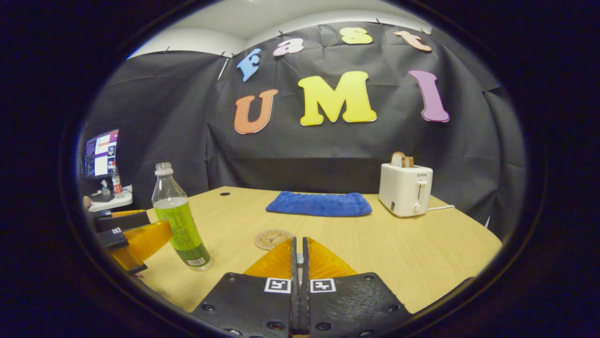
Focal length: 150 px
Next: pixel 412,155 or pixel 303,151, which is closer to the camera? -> Pixel 412,155.
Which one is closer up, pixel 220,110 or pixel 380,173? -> Pixel 380,173.
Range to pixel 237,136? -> 847 mm.
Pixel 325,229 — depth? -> 365 mm.
